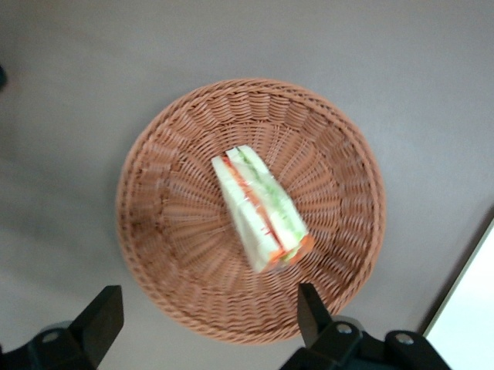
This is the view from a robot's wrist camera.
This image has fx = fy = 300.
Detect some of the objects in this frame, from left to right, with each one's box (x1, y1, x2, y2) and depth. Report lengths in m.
brown wicker basket: [117, 79, 385, 344], 0.367 m
wrapped sandwich: [211, 146, 314, 272], 0.253 m
white flat panel: [426, 222, 494, 370], 0.399 m

